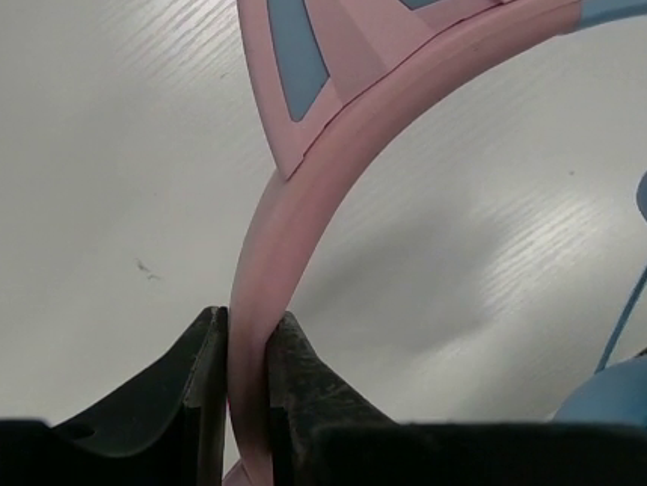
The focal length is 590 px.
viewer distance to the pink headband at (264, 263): 12 centimeters.
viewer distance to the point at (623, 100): 30 centimeters.
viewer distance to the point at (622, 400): 18 centimeters.
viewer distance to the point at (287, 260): 12 centimeters.
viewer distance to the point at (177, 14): 27 centimeters.
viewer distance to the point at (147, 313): 28 centimeters.
